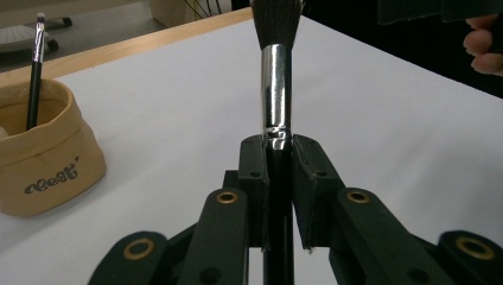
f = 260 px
If the image were wrongly displayed as its mirror image, which way would one look from the black-handled brush seen at (x=277, y=13) to find the thin black brush seen at (x=37, y=58), left or right? Format: JSON -> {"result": "right"}
If arms enter from the left and right edges of the photo and the nearer arm always does the grasp, should the left arm take the thin black brush seen at (x=37, y=58)? Format: JSON -> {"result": "yes"}
If the two objects were slid sideways until they lined up along the camera's line of sight, which would block the other from view, the silver ferrule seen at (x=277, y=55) or the thin black brush seen at (x=37, y=58)? Format: JSON -> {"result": "the silver ferrule"}
A laser rangefinder at the camera fires one pulse that strikes both the thin black brush seen at (x=37, y=58) and the silver ferrule. Does the reflection off the thin black brush seen at (x=37, y=58) come back earlier? Format: JSON -> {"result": "no"}
